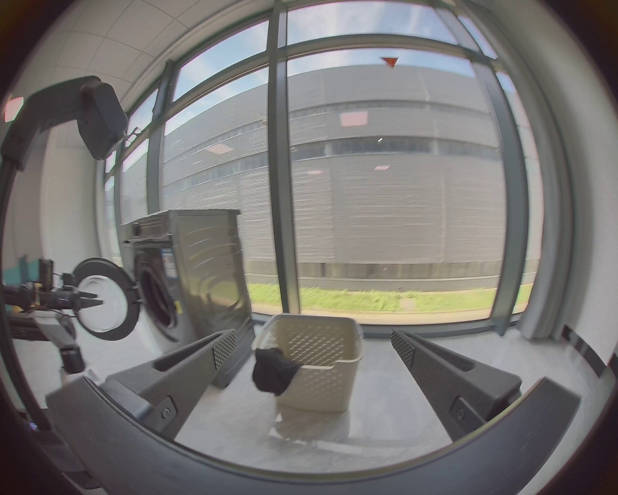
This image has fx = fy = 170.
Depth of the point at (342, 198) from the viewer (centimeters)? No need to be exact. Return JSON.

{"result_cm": 90}

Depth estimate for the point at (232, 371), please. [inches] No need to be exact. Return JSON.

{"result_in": 27}

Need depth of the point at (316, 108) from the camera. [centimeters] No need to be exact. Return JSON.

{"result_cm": 83}

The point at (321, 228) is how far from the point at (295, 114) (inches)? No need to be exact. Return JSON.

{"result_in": 29}

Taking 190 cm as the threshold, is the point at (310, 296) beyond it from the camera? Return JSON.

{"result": false}

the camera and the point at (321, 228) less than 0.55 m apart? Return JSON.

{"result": false}

